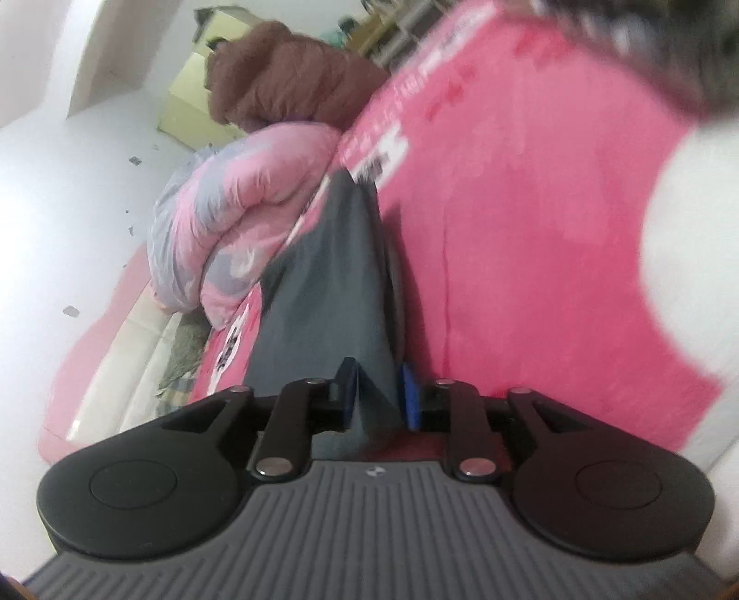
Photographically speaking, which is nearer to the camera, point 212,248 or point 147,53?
point 212,248

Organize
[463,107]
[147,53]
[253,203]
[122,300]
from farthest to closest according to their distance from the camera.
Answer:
[147,53]
[122,300]
[253,203]
[463,107]

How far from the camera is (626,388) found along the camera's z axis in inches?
3.20

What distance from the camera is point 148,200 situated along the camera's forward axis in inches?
70.70

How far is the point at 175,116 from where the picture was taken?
2.085 m

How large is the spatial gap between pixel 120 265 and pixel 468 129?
182.1 cm

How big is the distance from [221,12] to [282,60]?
1.358 meters

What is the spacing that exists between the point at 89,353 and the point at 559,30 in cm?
172.7

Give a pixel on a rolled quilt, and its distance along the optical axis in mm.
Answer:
[240, 203], 897 mm

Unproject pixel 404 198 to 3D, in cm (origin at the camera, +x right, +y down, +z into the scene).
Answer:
(3.0, -8.3, 33.1)

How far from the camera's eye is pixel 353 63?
3.551 feet

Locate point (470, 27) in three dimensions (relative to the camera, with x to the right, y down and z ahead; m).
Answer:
(0.206, -0.548, 0.564)

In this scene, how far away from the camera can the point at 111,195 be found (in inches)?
63.40

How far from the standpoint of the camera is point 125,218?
161.3cm

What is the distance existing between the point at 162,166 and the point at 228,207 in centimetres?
169.2

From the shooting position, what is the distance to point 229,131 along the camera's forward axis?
7.208ft

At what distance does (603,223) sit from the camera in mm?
118

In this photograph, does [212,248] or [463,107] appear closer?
[463,107]
